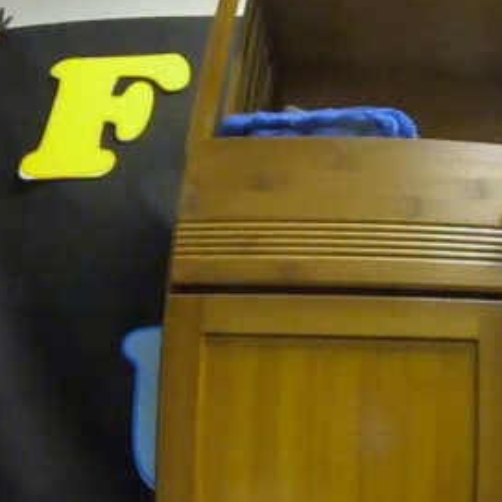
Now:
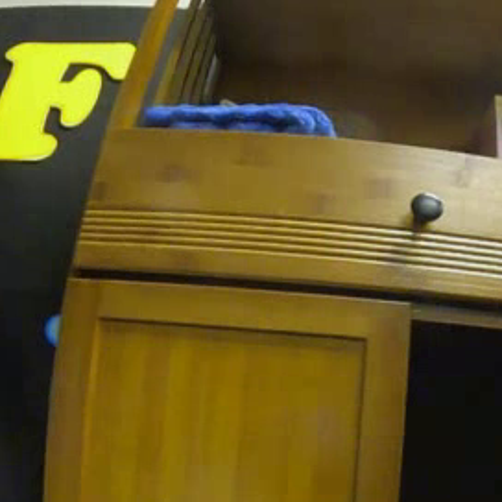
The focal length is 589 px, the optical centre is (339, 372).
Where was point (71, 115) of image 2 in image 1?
[126, 129]
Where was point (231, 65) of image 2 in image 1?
[286, 71]
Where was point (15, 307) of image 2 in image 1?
[88, 327]
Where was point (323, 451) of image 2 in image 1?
[442, 455]
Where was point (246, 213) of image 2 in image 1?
[344, 219]
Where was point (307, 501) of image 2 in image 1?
out of view
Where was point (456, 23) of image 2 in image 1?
out of view
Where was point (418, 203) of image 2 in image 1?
out of view
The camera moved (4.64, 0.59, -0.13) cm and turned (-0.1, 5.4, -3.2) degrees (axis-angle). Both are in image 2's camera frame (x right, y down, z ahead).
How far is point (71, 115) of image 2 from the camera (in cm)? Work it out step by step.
In image 1: (126, 129)
Lens distortion: too large to triangulate
Depth by eye ~ 90.7 cm
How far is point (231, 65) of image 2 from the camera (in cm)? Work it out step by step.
In image 1: (286, 71)
Lens distortion: too large to triangulate
Depth by eye ~ 92.9 cm
